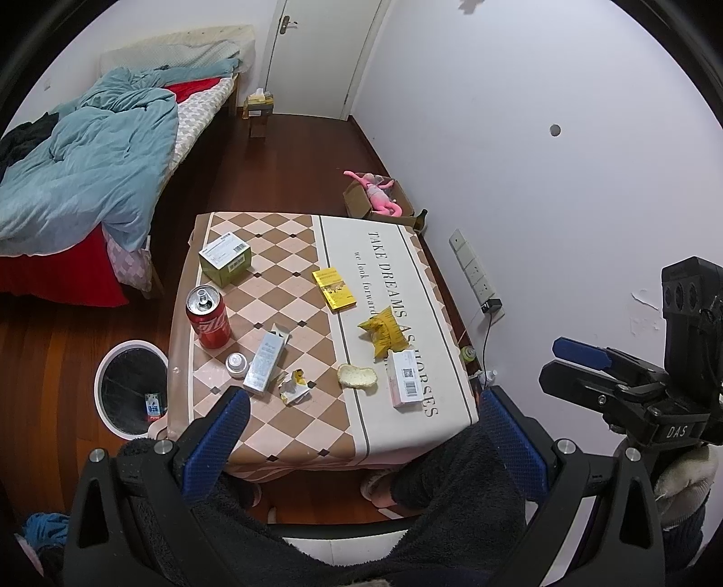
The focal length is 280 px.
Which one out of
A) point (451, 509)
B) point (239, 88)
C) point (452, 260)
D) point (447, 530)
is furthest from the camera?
point (239, 88)

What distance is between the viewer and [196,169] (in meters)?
1.297

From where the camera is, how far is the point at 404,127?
4.663 ft

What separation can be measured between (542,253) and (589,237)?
0.182m

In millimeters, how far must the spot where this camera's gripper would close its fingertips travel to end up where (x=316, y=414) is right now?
330

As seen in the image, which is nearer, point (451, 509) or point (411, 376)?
point (451, 509)

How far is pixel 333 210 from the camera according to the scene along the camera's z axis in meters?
1.389

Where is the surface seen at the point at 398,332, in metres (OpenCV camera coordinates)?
(0.062, 0.047, 0.507)

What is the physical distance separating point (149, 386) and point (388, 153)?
1.813 meters

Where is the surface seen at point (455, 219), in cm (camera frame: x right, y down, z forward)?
(39.8, -38.5, 113.0)

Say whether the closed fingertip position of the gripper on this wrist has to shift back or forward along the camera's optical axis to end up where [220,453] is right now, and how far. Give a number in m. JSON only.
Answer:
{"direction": "back", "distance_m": 0.053}

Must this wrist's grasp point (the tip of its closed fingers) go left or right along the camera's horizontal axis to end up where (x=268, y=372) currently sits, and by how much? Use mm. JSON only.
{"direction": "left", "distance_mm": 148}

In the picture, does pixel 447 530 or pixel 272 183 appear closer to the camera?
pixel 447 530

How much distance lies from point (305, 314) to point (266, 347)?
0.116 m

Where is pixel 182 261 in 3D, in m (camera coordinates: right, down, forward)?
(-0.754, -0.189, 0.958)

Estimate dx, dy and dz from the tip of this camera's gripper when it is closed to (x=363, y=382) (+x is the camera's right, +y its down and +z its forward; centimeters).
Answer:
(-0.2, 9.5, 33.3)

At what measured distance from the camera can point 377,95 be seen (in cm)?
170.2

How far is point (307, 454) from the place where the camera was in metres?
0.380

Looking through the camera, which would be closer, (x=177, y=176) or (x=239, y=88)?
(x=177, y=176)

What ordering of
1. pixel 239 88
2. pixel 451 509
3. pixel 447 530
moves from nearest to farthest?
pixel 447 530
pixel 451 509
pixel 239 88

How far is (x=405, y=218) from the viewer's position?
1.216 metres

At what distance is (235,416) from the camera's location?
93mm

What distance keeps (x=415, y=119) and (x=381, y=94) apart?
661 mm

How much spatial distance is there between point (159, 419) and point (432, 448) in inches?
19.87

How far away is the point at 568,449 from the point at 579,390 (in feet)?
0.210

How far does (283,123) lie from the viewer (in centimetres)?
191.4

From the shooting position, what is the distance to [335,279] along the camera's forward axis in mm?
568
